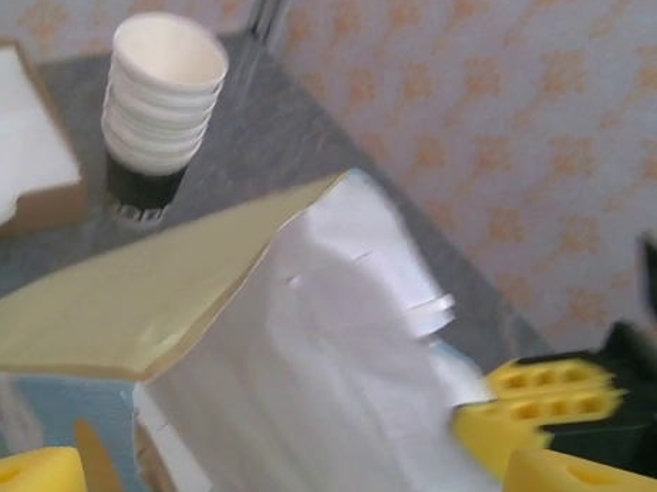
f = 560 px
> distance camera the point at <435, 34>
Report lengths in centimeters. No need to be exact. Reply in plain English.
Along the camera's viewing axis, the point at <435, 34> is 72 cm out.
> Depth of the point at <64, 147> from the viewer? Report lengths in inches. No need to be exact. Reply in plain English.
The range from the camera to the point at <64, 147> is 20 in.
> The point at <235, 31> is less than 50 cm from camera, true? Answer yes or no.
no
